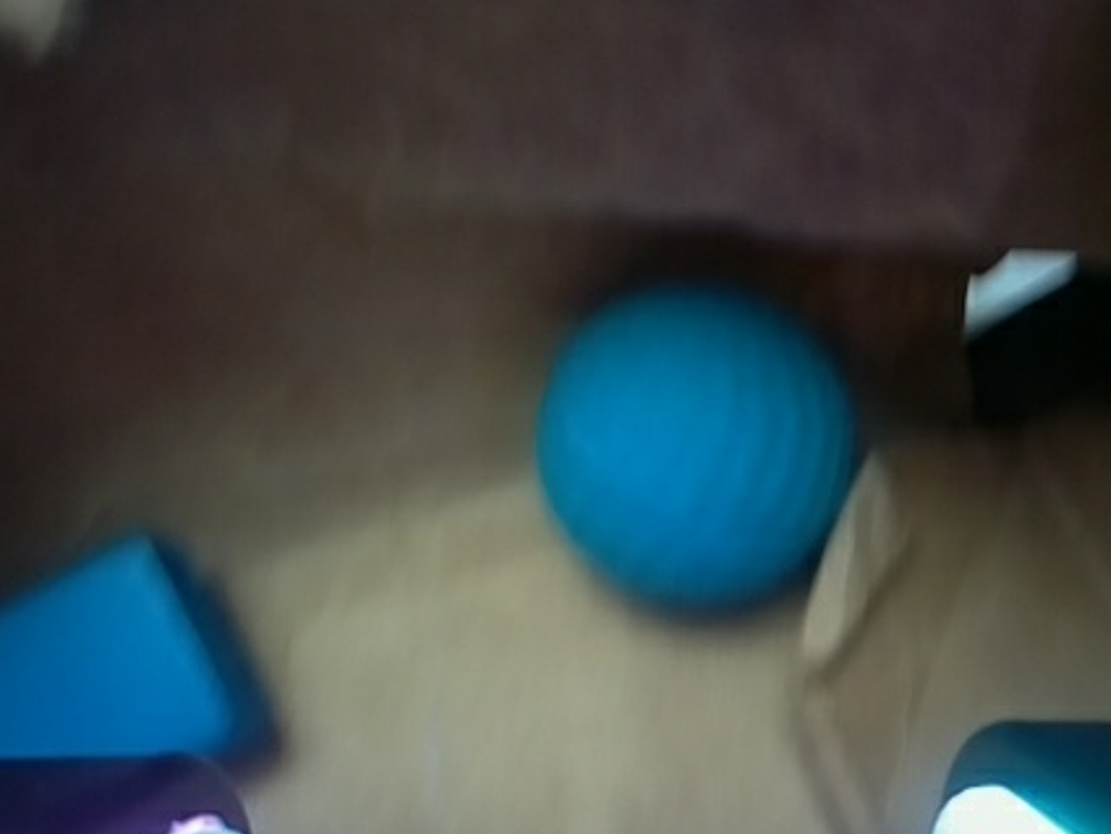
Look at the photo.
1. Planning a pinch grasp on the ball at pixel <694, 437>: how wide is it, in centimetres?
3.6 centimetres.
